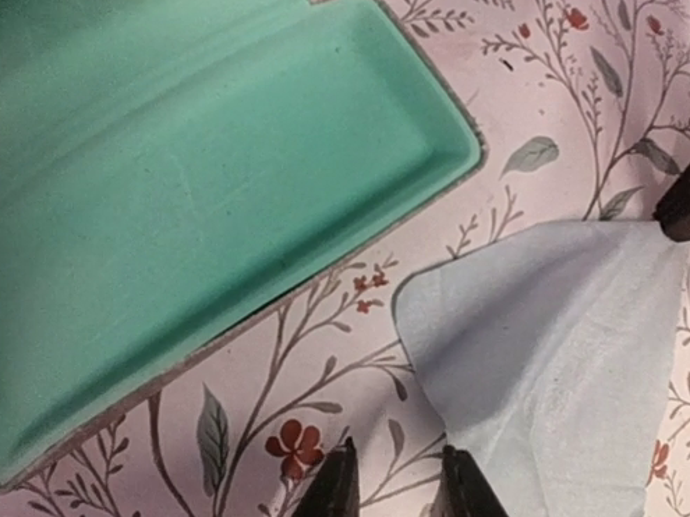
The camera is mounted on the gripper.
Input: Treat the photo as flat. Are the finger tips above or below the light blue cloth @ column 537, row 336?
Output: The finger tips appear below the light blue cloth @ column 537, row 336 in the photo.
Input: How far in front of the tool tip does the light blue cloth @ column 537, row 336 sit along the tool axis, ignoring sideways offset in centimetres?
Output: Roughly 4.6 centimetres.
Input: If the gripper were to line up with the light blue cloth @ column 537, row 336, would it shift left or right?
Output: It's right for the light blue cloth @ column 537, row 336.
